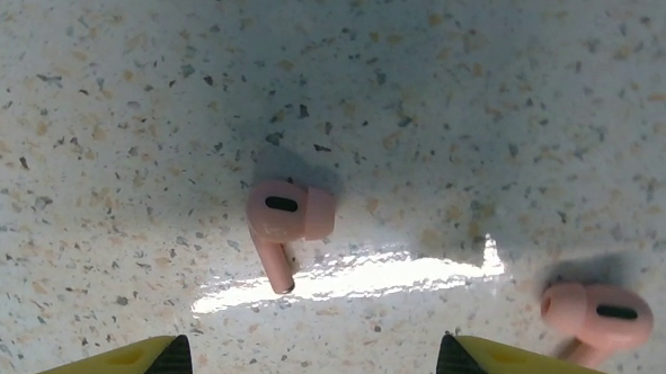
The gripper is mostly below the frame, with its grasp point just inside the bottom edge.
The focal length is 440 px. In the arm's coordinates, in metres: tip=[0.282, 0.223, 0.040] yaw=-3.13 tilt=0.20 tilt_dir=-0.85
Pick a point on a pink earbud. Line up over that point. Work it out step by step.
Pink earbud: pixel (610, 320)
Going straight down, the gripper lands at: (327, 286)
Error right in the picture ≈ 0.067 m
Error up in the picture ≈ 0.001 m
Picture right, in the arm's axes = (cos(yaw), sin(yaw)) = (cos(-3.13), sin(-3.13)) = (-1.000, -0.012)
Picture up, in the arm's axes = (-sin(yaw), cos(yaw)) = (0.012, -1.000)
Move = error right * picture right + error up * picture up = 0.067 * (-1.000, -0.012) + 0.001 * (0.012, -1.000) = (-0.067, -0.002) m
New position = tip + move = (0.282, 0.223) + (-0.067, -0.002) = (0.215, 0.221) m
Length of the move = sqrt((-0.067)^2 + (-0.002)^2) = 0.067 m
Lined up already (within 0.02 m)? 0.067 >= 0.02, so no
